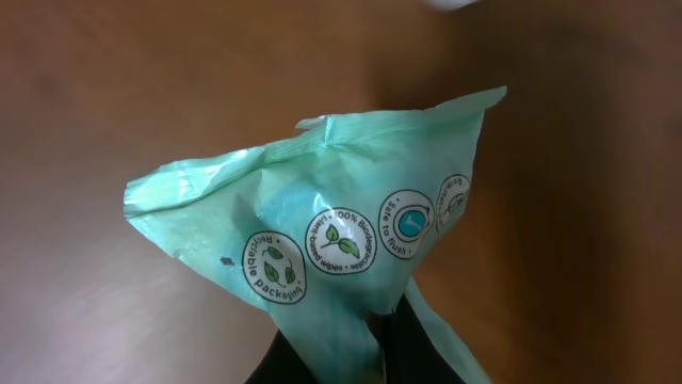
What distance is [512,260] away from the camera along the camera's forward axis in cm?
24.2

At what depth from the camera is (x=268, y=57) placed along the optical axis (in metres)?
0.212

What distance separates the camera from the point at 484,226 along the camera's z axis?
0.779ft

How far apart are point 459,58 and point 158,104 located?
0.635ft

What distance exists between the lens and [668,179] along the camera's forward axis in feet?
0.850

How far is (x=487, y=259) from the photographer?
239mm

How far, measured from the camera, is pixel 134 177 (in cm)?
20.3

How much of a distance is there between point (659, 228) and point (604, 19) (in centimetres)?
16.1

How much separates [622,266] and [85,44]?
0.389 m

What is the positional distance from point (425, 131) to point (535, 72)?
0.218 m

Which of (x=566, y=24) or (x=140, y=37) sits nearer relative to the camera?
(x=140, y=37)

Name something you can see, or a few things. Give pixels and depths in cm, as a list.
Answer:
- green packet (319,223): 6.5 cm

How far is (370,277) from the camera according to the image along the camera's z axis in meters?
0.066

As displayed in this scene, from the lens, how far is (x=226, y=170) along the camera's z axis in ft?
0.236

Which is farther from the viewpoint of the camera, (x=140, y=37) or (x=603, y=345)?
(x=603, y=345)

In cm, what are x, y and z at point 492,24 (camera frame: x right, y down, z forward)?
(10.6, -11.3, 23.4)

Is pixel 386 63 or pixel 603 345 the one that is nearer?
pixel 386 63

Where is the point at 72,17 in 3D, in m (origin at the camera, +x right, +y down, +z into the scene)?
(-0.151, -0.098, 0.195)
